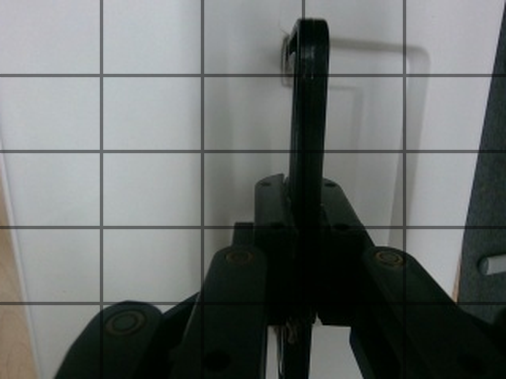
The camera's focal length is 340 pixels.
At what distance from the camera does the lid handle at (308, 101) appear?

~8.0 centimeters

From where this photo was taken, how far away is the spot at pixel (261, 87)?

~17.5 centimeters

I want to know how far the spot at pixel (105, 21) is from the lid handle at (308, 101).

~13.2 centimeters

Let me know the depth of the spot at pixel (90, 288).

~19.4 centimeters

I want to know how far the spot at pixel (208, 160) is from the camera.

~18.3 centimeters

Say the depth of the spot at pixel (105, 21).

~16.3 centimeters

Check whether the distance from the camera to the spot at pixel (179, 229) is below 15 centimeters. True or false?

false

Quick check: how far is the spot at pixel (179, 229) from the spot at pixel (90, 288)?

~6.1 centimeters

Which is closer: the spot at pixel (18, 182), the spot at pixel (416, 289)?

the spot at pixel (416, 289)

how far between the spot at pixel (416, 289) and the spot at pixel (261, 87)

~13.5 centimeters

